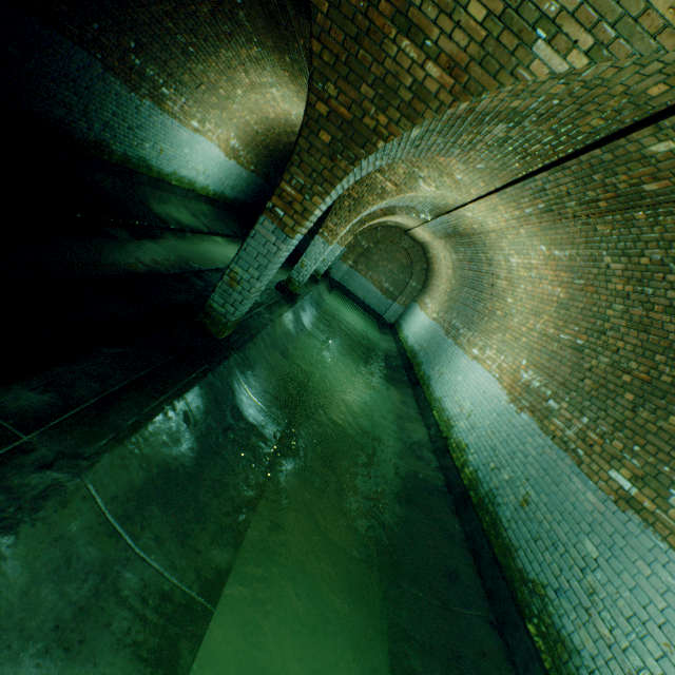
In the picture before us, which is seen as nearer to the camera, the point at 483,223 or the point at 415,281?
the point at 483,223

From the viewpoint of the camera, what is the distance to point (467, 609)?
151 inches

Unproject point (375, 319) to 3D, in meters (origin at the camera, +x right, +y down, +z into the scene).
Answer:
(2.21, -1.06, 19.36)

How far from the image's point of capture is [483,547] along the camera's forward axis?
4574 mm

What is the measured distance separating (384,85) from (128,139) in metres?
7.27

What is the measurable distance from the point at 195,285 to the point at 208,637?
567 cm

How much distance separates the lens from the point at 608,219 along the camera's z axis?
4.15 m

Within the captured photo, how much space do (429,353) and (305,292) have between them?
15.1 ft

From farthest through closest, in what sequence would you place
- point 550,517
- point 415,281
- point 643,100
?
point 415,281 > point 550,517 > point 643,100

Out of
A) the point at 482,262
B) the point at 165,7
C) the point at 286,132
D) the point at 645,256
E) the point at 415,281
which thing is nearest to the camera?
the point at 645,256

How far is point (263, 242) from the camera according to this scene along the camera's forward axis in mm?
3965

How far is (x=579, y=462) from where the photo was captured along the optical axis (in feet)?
14.1

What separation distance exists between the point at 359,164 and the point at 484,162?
2.33 meters

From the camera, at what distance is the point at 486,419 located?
21.2 feet

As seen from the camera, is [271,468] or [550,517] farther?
[550,517]

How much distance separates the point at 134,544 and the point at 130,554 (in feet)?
0.20

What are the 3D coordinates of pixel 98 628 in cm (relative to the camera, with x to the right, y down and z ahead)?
(-133, 162, 188)

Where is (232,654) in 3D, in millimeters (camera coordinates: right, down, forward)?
(-731, 2208, 2352)

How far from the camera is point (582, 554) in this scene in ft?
11.9

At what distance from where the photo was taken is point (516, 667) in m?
3.37

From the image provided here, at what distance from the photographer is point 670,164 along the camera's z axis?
2742 mm

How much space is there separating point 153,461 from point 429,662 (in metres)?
3.14
